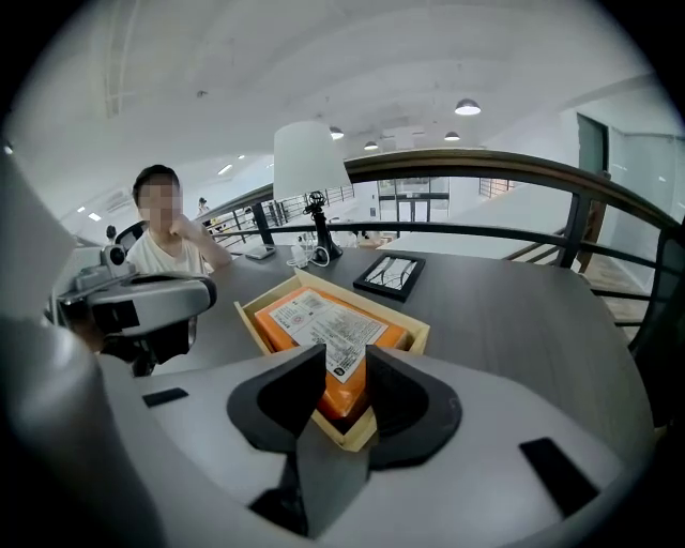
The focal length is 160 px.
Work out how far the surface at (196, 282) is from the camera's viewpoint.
Roughly 3.7 inches.

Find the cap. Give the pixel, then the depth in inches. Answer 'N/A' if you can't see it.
N/A

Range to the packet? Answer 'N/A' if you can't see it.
Roughly 6.0 inches.

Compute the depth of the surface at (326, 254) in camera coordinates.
Roughly 17.9 inches.

